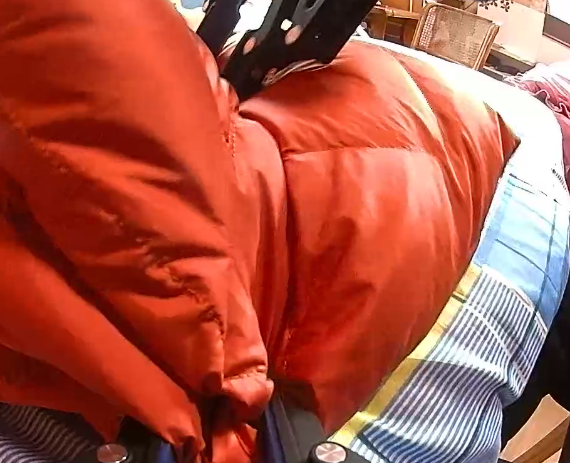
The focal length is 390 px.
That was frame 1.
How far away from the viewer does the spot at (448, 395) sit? 146mm
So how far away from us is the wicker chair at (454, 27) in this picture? 1510mm
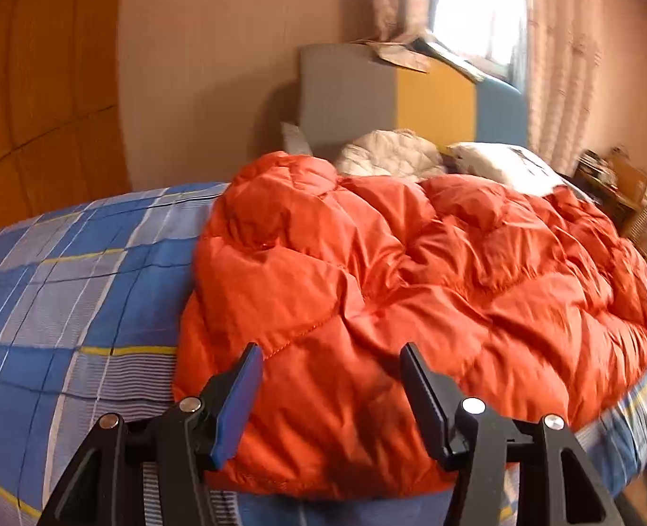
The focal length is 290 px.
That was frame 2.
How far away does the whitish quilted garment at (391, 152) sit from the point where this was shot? 845mm
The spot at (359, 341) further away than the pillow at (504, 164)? No
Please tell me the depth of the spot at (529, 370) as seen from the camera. 104mm
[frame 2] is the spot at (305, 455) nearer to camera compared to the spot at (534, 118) Yes
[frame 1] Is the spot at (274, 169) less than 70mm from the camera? No
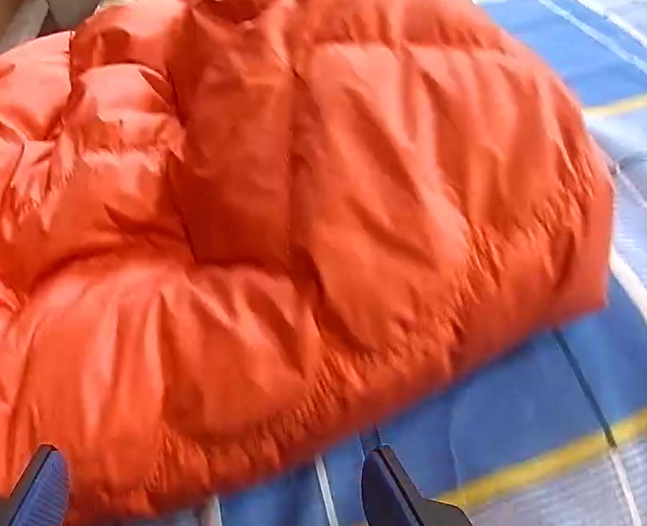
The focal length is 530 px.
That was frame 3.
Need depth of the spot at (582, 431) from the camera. 157mm
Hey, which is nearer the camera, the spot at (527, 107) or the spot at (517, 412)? The spot at (527, 107)
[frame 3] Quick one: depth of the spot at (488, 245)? 137mm
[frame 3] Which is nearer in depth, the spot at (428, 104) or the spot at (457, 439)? The spot at (428, 104)
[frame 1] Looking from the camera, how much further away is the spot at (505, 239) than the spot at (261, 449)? 153mm
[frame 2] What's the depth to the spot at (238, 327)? 127mm
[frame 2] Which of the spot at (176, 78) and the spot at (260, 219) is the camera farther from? The spot at (176, 78)
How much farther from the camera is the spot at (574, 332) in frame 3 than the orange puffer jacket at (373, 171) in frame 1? 68mm
